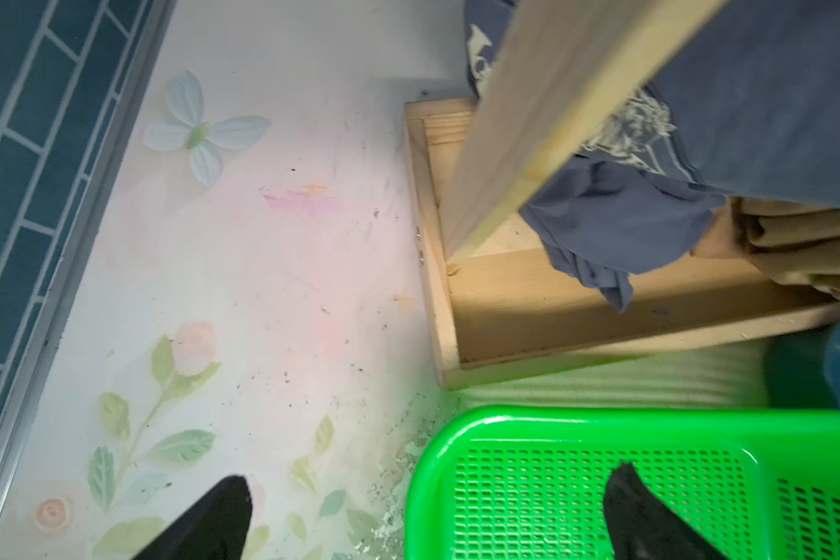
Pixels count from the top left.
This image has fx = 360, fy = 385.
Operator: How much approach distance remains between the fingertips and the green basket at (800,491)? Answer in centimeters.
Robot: 14.1 cm more.
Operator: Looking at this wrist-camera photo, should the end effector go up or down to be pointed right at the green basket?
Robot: Shift down.
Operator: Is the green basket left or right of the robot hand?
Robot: Right, as far as I can tell.
